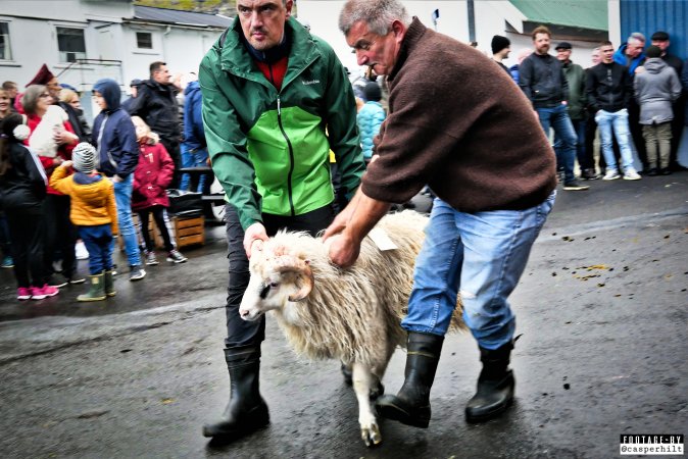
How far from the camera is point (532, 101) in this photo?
448 inches

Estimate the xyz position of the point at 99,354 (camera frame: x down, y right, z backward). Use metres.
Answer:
(1.01, -1.97, -5.92)

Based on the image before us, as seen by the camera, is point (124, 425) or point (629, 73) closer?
point (124, 425)

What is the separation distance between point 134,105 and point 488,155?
9276mm

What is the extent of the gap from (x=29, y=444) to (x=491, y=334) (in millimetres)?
2693

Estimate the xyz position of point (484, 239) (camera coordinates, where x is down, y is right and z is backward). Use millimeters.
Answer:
(46, 670, -3514)

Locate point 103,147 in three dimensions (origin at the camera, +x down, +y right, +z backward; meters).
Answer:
(-0.99, -2.91, -8.91)

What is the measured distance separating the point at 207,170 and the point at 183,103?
2.17 meters

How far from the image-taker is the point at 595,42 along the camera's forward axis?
1272 inches

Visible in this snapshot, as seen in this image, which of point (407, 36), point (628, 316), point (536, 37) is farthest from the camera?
point (536, 37)

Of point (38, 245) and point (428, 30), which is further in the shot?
point (38, 245)

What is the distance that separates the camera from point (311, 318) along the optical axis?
384 cm

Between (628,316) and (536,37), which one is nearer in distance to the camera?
(628,316)

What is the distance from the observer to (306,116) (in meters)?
4.05

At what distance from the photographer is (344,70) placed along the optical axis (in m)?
4.34

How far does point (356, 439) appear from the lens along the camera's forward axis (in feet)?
12.4

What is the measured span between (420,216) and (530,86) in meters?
7.56

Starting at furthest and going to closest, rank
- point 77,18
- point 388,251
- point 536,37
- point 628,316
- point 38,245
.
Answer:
point 77,18, point 536,37, point 38,245, point 628,316, point 388,251

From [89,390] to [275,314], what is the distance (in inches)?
75.9

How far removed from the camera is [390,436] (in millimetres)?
3795

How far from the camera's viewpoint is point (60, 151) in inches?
360

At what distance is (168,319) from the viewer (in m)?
6.79

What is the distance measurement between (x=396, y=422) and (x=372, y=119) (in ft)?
23.9
